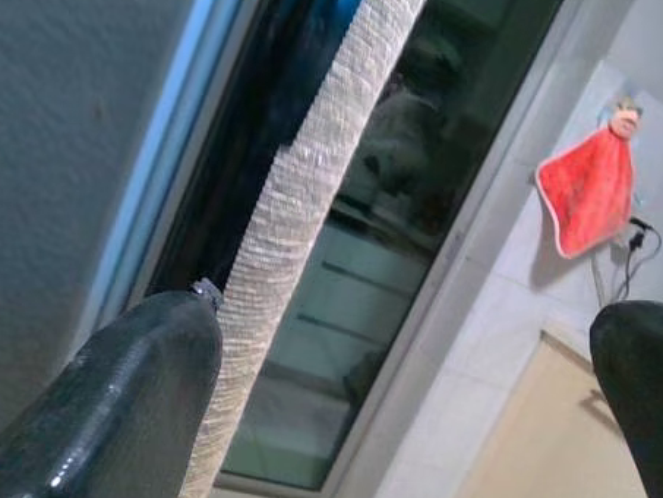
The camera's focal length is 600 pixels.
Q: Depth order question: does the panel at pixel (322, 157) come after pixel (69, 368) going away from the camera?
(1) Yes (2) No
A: 1
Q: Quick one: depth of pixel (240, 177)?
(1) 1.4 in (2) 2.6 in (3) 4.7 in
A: 3
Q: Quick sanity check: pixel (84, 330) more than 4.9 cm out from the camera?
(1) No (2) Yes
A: 2
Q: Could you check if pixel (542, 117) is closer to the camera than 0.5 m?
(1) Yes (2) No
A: 2
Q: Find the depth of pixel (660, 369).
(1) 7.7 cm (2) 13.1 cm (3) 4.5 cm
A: 1
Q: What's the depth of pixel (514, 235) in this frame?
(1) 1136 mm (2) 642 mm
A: 1
